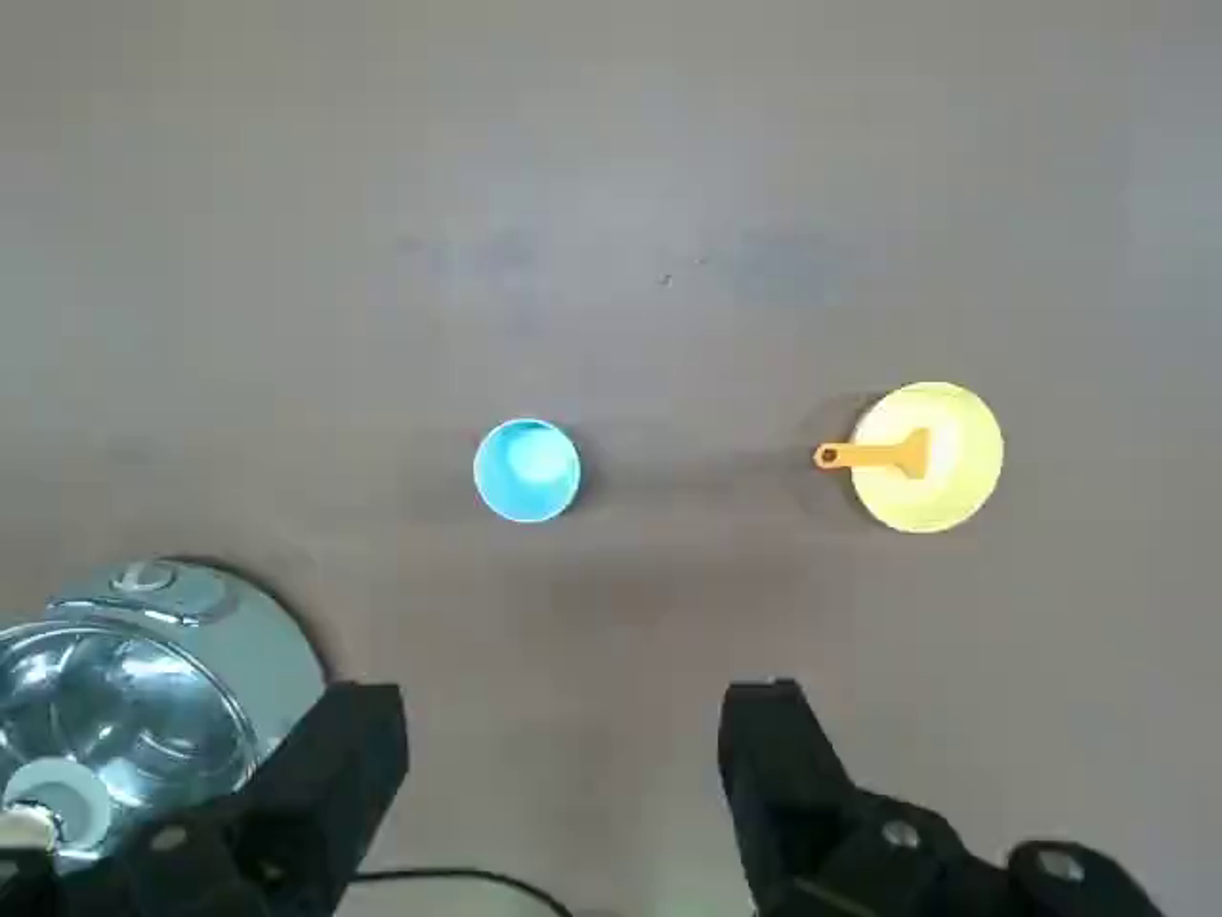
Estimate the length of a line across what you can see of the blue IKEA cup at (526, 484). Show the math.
Physical size ~ 8.3 cm
Opposite edges: (526, 419), (526, 522)
Size in the image = 522 - 419 = 103 px
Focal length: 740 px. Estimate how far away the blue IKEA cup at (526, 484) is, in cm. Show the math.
Distance = focal length * physical size / size in the image = 740 * 8.3 / 103 = 59.6 cm
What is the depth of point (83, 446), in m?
0.615
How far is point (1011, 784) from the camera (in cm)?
67.2
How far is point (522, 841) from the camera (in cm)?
68.3
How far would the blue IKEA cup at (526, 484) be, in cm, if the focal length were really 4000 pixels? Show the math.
Distance = focal length * physical size / size in the image = 4000 * 8.3 / 103 = 322.3 cm
